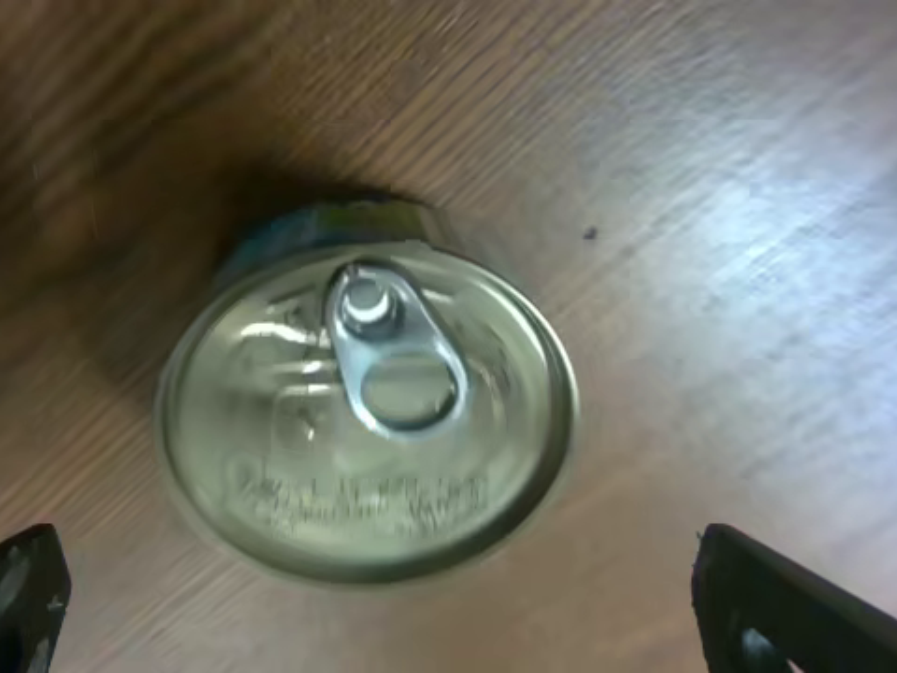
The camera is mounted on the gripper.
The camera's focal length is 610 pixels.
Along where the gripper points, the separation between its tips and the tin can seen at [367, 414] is 2 cm.
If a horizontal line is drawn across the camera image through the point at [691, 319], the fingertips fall below it.
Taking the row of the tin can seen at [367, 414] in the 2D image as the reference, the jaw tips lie below it.
